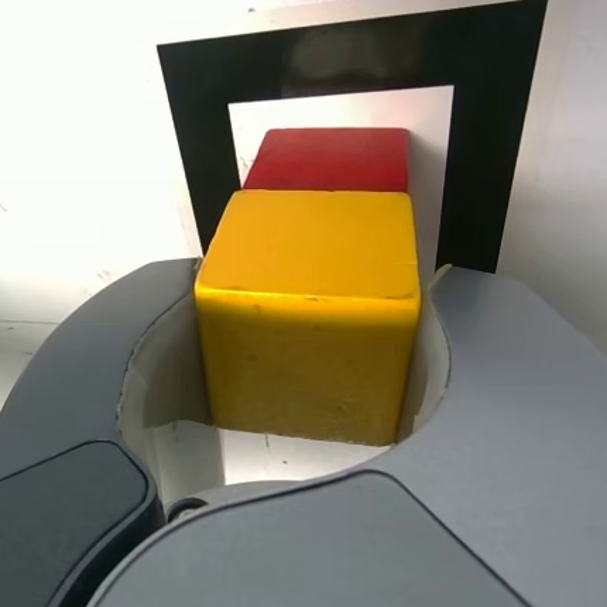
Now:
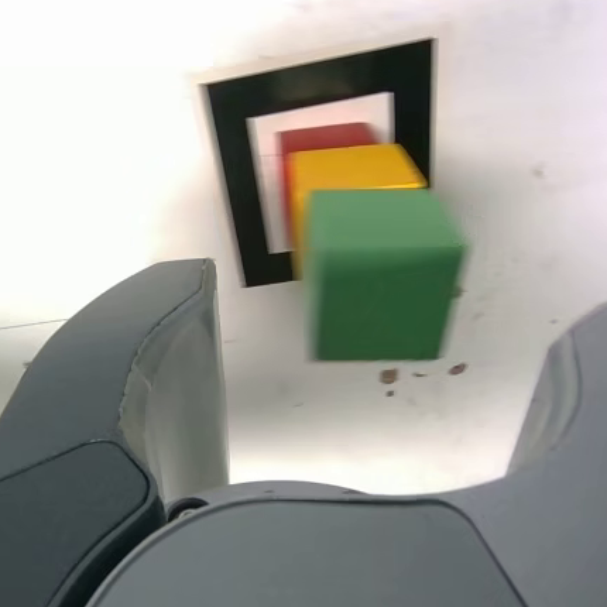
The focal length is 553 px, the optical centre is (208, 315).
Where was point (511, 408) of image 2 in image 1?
hidden
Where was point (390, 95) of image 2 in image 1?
[452, 90]
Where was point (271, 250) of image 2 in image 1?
hidden
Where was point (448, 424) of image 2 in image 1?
hidden
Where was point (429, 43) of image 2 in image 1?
[537, 6]
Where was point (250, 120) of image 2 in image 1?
[234, 108]
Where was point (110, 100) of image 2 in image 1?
[33, 56]
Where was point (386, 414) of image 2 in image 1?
hidden
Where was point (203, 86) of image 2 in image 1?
[161, 50]
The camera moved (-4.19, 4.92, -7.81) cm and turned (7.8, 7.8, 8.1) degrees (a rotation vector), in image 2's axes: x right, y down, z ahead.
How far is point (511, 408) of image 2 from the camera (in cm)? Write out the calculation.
In image 1: hidden, so can't triangulate
Estimated depth ≈ 34.0 cm
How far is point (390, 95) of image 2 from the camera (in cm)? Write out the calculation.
In image 1: (452, 90)
Lens distortion: small
Corrected for the turn = (452, 90) rotated by (-7.8, -7.8, -8.1) degrees = (332, 157)
Parallax in y = 157 − 95 = 62 px
Pixels from centre = 157 − 315 = -158 px
Depth = (focal length × move down − pixels from centre × move ahead) ÷ parallax = (553 × 4.92 − (-158) × (-7.81)) ÷ 62 = (2720.76 − 1233.98) ÷ 62 = 1486.78 ÷ 62 = 24.0 cm
